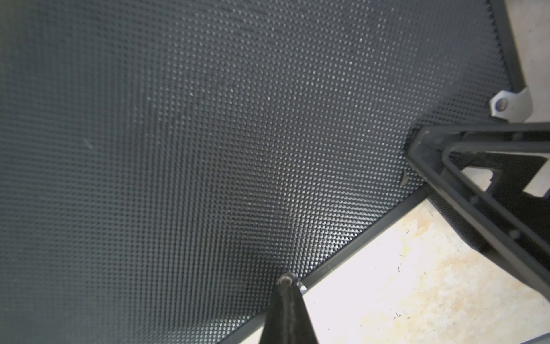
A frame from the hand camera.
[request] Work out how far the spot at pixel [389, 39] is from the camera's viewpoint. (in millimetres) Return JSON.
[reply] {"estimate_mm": 83}
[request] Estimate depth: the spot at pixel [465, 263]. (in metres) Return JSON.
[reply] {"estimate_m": 0.187}
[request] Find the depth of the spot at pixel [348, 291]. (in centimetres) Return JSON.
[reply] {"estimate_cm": 17.2}
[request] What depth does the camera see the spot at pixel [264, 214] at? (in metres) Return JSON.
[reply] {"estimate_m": 0.099}
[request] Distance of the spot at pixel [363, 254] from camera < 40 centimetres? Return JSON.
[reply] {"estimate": true}
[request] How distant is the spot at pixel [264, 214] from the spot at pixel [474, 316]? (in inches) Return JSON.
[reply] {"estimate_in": 10.6}
